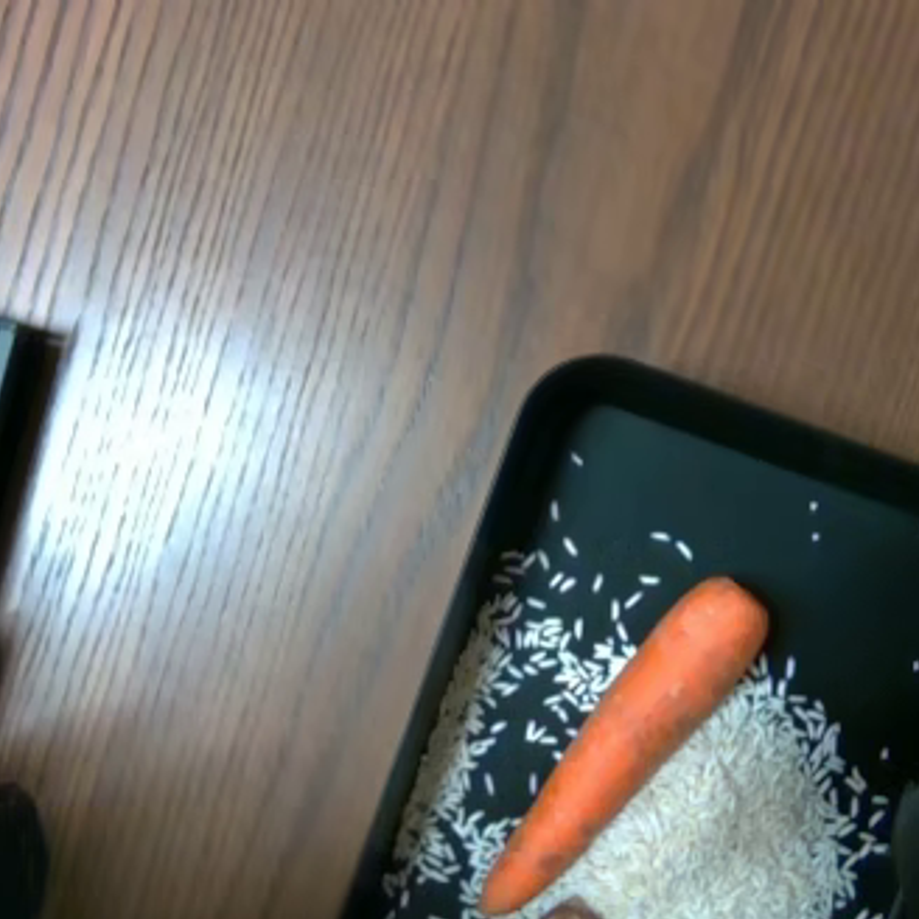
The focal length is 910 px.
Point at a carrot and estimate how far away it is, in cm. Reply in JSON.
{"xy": [685, 668], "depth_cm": 27.7}
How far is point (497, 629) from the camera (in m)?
0.30
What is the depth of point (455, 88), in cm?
29.8
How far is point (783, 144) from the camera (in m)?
0.29
